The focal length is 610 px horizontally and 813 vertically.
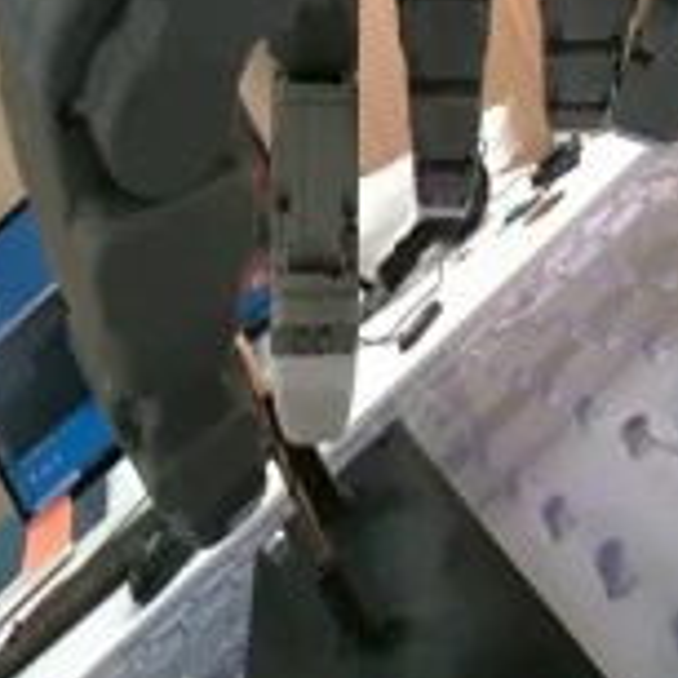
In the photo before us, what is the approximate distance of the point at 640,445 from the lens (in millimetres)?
132

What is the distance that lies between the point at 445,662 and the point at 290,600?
0.079 m

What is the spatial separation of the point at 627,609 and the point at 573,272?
6.74 inches

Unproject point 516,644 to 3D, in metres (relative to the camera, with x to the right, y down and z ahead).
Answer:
(0.031, 0.040, 0.103)

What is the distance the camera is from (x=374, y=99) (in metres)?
2.477

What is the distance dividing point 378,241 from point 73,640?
1.970ft

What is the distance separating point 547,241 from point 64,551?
2.433 ft

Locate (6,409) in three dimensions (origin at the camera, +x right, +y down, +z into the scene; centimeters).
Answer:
(-49.5, 8.1, 95.8)

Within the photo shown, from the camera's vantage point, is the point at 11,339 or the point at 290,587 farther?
the point at 11,339

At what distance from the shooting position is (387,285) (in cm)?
92.7

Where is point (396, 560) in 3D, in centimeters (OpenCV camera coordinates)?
(1.5, 4.3, 15.6)

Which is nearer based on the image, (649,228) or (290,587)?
(290,587)

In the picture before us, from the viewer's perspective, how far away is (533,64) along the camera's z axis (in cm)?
255.2

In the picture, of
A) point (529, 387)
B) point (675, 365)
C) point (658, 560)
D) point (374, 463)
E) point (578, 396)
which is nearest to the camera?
point (658, 560)

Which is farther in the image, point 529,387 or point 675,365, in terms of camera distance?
point 529,387

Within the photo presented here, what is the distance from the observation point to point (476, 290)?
0.629 metres

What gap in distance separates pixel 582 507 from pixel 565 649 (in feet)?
0.140

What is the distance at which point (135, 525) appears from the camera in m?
0.852

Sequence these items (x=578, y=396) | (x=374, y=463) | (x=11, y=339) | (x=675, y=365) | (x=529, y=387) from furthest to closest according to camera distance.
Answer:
(x=11, y=339), (x=374, y=463), (x=529, y=387), (x=578, y=396), (x=675, y=365)

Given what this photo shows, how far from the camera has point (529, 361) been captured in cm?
21.6

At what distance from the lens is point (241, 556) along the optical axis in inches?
10.77

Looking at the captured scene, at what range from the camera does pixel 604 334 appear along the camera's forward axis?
0.189 meters

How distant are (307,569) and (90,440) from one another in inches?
32.90
